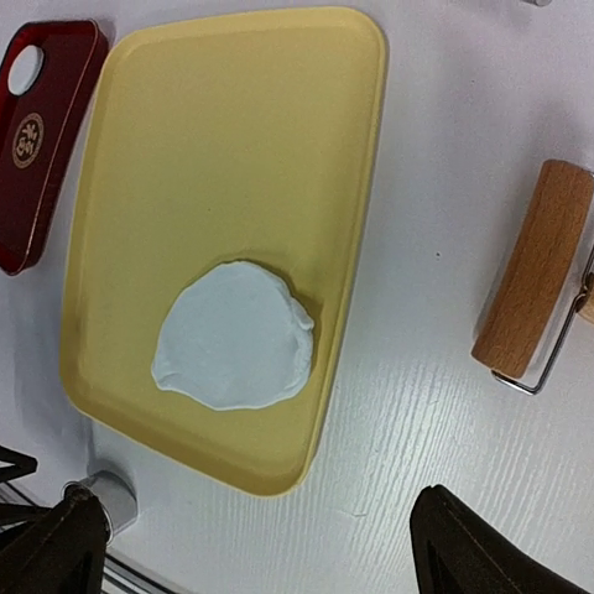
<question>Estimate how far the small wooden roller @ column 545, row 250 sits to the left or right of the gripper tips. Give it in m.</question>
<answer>0.126 meters right</answer>
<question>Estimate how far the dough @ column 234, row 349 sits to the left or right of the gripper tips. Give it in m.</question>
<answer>0.019 meters left</answer>
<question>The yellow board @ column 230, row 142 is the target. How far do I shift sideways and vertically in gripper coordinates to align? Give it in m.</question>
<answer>0.022 meters left, 0.061 meters up</answer>
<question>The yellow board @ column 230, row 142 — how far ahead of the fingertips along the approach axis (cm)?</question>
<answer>21.4 centimeters</answer>
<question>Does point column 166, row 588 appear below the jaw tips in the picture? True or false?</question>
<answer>true</answer>
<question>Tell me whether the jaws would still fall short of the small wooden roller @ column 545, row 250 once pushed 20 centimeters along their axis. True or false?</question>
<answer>false</answer>
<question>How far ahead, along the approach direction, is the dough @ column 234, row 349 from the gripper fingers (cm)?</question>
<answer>15.6 centimeters</answer>
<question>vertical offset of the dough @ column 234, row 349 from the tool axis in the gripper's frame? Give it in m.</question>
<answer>0.055 meters down</answer>
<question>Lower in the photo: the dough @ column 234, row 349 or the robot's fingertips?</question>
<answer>the robot's fingertips</answer>
